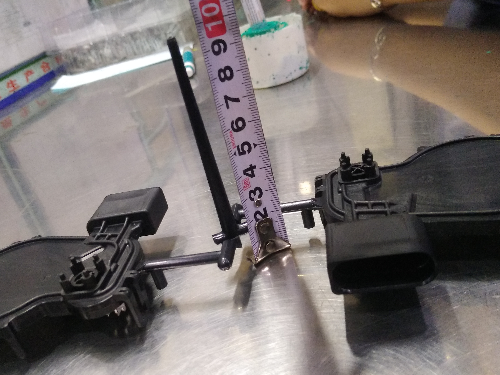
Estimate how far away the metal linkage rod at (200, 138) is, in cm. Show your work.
Edges: (174, 38), (224, 240)
Real span ≈ 8.5 cm
Span in pixels = √((224 − 174)² + (240 − 38)²) = 208 px
Focal length ≈ 470 px
Depth = focal length × real span / span in pixels = 470 × 8.5 / 208 = 19.2 cm
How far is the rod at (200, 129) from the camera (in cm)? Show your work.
Edges: (174, 37), (224, 240)
Real span ≈ 8.5 cm
Span in pixels = √((224 − 174)² + (240 − 37)²) = 209 px
Depth = focal length × real span / span in pixels = 470 × 8.5 / 209 = 19.1 cm
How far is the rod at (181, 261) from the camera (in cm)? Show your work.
Edges: (142, 266), (219, 256)
Real span ≈ 3.3 cm
Span in pixels = √((219 − 142)² + (266 − 256)²) = 78 px
Depth = focal length × real span / span in pixels = 470 × 3.3 / 78 = 19.9 cm
